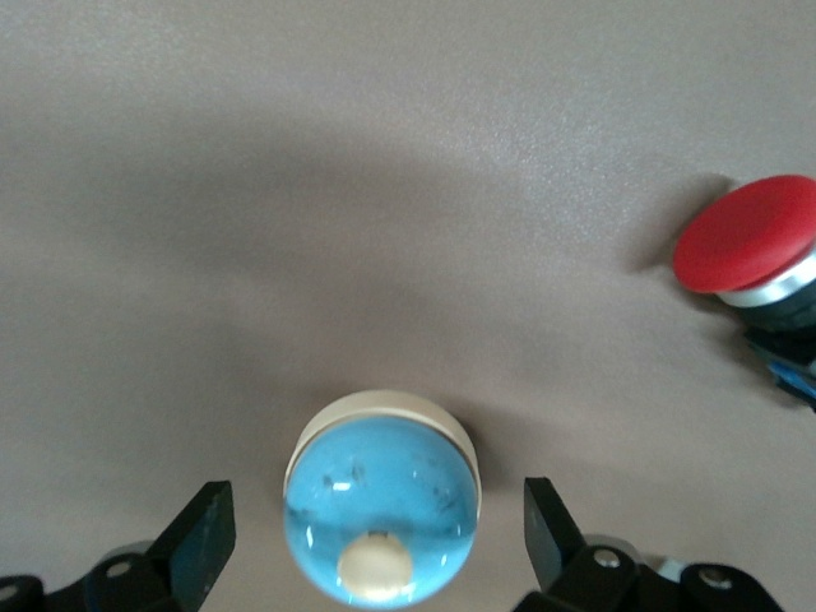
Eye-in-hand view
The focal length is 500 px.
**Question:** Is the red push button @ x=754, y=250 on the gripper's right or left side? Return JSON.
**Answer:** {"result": "right"}

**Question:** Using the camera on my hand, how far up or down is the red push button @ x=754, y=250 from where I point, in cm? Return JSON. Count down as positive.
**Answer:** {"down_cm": -7.8}

